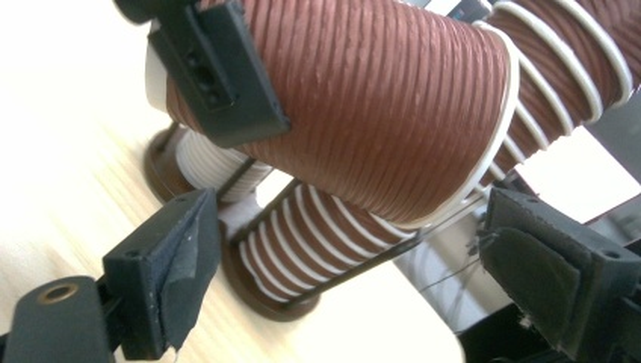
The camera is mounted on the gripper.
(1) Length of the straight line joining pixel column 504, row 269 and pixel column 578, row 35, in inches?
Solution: It comes to 5.2 in.
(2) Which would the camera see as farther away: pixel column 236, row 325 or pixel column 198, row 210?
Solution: The farther one is pixel column 236, row 325.
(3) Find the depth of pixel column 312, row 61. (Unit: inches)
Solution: Close to 4.5 in.
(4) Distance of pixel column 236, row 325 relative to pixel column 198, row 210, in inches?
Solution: My estimate is 7.1 in.
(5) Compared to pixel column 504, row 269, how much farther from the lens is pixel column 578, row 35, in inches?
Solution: Pixel column 578, row 35 is farther by 2.5 in.
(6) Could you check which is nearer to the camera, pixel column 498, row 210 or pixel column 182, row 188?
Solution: That would be pixel column 498, row 210.
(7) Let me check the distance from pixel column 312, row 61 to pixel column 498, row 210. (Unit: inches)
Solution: Close to 3.0 in.
